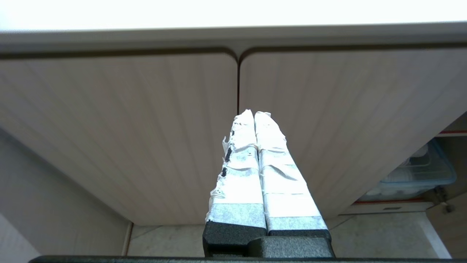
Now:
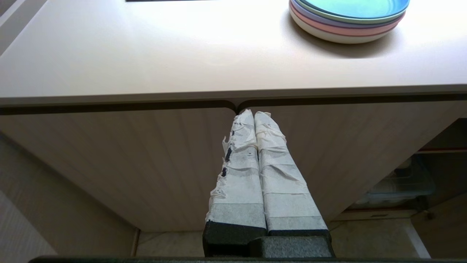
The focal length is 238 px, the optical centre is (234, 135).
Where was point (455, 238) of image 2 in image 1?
out of view
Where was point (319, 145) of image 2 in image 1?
[336, 114]
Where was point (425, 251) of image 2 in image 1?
[442, 247]
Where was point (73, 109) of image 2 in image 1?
[33, 57]
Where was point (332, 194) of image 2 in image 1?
[344, 181]
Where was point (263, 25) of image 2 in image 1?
out of view
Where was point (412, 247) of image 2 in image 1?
[427, 243]
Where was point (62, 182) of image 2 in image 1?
[39, 164]
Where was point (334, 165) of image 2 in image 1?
[351, 142]
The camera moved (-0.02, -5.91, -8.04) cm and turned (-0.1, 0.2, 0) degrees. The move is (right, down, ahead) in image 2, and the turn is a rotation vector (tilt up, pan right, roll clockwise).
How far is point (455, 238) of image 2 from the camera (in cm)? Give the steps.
Same point in image 1: out of view, so can't triangulate
Depth: about 90.3 cm
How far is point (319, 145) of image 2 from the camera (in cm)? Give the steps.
Same point in image 1: (336, 114)
Lens distortion: small
With the camera's turn undone = (336, 114) rotated by (0.1, -0.2, 0) degrees = (335, 114)
Shift in y = 114 - 145 = -31 px
Pixels from centre = 114 - 135 = -21 px
Depth = (focal length * move down - pixels from centre * move ahead) / shift = (238 * (-5.91) - (-21) * (-8.04)) / (-31) = (-1406.58 - 168.84) / (-31) = -1575.42 / (-31) = 50.8 cm
